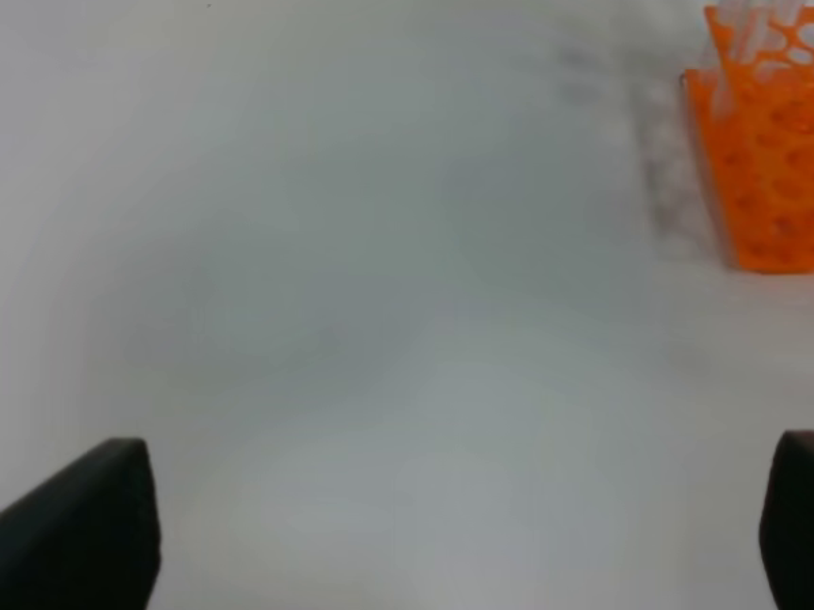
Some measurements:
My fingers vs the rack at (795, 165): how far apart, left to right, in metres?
0.189 metres to the right
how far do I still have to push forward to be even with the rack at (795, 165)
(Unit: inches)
approximately 13.2 inches
